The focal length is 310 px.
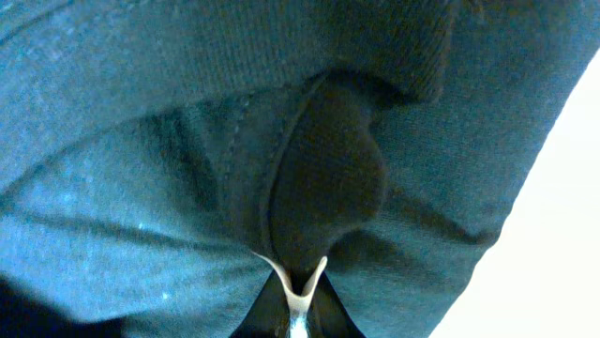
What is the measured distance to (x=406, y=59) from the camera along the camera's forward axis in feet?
0.312

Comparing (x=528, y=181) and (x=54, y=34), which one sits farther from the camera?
(x=528, y=181)

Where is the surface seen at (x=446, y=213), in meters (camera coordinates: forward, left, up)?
(0.120, -0.059, -0.018)

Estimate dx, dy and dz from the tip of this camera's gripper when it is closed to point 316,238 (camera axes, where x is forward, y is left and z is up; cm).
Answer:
(2.3, -0.8, 0.7)

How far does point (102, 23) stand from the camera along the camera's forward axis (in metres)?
0.092

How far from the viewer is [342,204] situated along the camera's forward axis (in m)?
0.113

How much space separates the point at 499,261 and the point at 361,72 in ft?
0.344

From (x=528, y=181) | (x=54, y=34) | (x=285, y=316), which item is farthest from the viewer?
(x=528, y=181)

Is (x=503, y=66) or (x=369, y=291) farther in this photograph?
(x=369, y=291)

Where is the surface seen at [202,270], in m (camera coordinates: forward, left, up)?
(0.137, 0.043, -0.047)

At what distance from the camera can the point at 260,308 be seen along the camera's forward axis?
0.211ft

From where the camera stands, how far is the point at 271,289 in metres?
0.073

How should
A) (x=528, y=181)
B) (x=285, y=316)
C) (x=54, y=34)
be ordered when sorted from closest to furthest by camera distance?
(x=285, y=316) → (x=54, y=34) → (x=528, y=181)

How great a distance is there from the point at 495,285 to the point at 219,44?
15.4 centimetres

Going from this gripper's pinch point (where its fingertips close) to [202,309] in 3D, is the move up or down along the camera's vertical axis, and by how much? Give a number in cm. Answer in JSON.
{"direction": "down", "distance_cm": 3.5}

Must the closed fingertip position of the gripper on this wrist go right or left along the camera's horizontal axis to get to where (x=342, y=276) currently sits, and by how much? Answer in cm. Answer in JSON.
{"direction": "right", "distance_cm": 1.9}

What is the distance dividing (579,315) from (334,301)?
14.3 cm

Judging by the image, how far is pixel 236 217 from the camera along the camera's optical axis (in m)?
0.119

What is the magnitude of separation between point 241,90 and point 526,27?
3.51 inches

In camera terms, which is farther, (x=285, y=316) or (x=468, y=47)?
(x=468, y=47)

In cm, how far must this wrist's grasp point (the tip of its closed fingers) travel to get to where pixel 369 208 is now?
3.9

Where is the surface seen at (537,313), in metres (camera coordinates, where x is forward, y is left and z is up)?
(0.140, -0.112, -0.067)

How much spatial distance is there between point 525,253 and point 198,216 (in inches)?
5.36

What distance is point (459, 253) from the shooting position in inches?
5.08

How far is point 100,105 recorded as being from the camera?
0.338 feet

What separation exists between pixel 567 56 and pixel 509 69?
0.052 ft

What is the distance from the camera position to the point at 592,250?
0.384 ft
